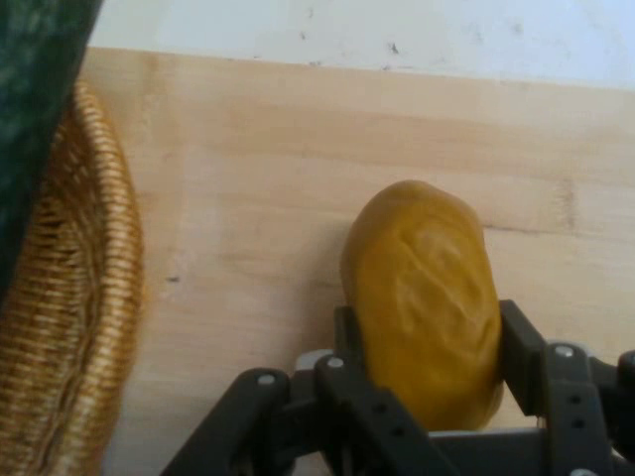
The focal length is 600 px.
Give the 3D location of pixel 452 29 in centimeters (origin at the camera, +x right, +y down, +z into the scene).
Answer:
(6.3, -9.8, 28.5)

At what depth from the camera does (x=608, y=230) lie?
0.245m

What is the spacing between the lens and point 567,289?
23.9 cm

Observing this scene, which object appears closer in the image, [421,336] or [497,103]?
[421,336]

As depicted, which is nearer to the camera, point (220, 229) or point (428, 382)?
point (428, 382)

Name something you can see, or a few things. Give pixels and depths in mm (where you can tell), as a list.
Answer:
- wicker basket [70,328]
- wooden cutting board [249,198]: 256 mm
- dark green cucumber [35,110]

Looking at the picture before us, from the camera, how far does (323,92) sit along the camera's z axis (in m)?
0.272

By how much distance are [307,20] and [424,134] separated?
0.083 meters

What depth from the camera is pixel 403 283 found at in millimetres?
162

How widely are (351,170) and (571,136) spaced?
3.75 inches

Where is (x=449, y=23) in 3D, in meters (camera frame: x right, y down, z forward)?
(0.062, -0.101, 0.286)

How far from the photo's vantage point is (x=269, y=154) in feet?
0.863

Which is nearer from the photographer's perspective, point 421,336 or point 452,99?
point 421,336

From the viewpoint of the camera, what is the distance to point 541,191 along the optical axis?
25.3 cm

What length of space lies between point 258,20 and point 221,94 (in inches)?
1.85

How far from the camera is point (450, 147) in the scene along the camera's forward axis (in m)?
0.261

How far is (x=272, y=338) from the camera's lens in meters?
0.237

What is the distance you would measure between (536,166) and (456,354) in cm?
13.2
